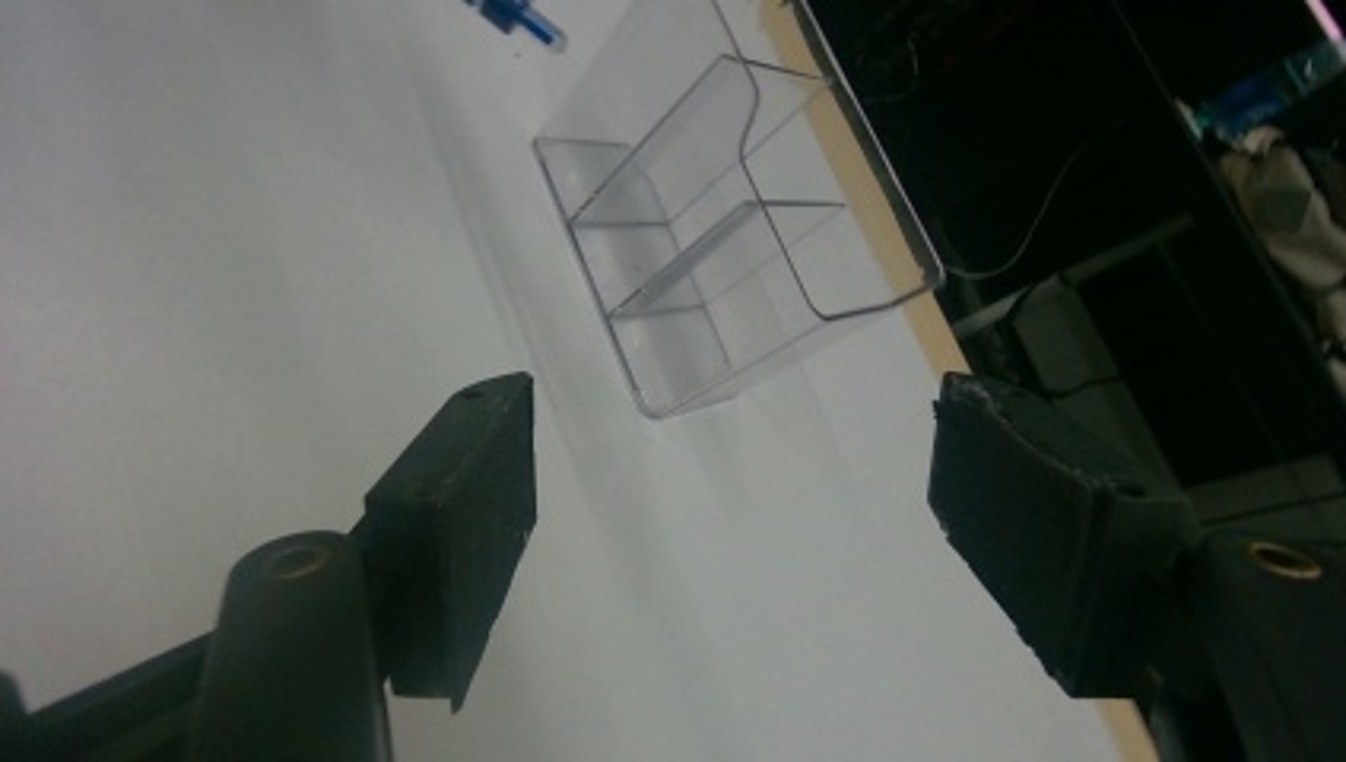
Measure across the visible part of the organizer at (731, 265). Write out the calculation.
Actual size ≈ 9.8 cm
Edge pixels: (578, 257), (812, 128)
Size in pixels = √((812 − 578)² + (257 − 128)²) = 267 px
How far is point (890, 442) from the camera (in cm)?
34.5
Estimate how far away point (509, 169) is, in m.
0.262
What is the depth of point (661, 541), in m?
0.236
